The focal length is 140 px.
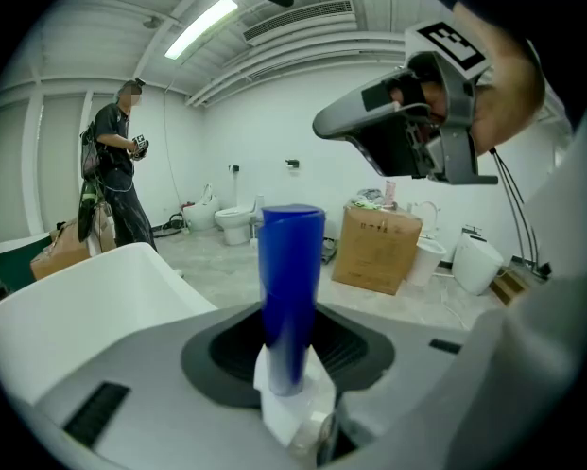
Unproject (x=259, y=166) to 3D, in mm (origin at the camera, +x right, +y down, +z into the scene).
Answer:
(-523, -1056, 2037)

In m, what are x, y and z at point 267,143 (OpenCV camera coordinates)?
(-0.371, -1.358, 1.864)

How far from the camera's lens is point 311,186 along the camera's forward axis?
182.0cm

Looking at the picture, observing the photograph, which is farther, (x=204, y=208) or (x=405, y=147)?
(x=204, y=208)

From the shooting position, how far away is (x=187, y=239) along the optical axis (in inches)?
69.92

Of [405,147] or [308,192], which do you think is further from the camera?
[308,192]

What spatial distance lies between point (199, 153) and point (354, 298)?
3.553 m

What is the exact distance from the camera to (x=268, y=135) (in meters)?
1.821

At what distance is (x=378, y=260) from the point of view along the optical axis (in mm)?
956

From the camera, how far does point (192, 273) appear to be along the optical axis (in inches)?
44.03

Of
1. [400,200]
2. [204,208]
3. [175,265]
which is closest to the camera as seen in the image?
[175,265]

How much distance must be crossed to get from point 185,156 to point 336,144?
2.747 m

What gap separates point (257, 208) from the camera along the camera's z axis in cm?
185.7

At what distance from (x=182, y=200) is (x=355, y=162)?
304.1cm

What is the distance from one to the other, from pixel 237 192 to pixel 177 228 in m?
1.293

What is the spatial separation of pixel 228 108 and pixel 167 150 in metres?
1.356

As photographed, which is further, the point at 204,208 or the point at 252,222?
the point at 204,208

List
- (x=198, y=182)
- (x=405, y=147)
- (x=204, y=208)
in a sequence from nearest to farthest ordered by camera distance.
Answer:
(x=405, y=147)
(x=204, y=208)
(x=198, y=182)

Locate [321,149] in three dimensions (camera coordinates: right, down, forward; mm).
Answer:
(362, -1072, 1618)

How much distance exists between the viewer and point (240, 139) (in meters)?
2.022

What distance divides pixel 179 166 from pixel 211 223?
132.7 cm

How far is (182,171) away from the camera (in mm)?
2192

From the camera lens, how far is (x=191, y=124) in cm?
202.9
